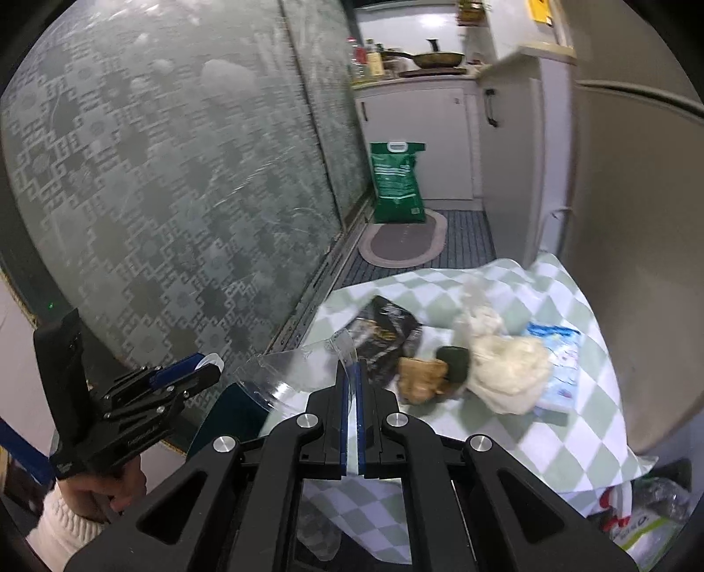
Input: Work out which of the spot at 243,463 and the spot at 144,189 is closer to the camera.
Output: the spot at 243,463
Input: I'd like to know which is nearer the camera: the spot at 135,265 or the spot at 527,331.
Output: the spot at 527,331
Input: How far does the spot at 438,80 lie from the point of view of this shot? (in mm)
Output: around 883 mm
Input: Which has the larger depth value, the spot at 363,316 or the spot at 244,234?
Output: the spot at 244,234
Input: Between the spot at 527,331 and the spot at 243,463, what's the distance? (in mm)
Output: around 234 mm
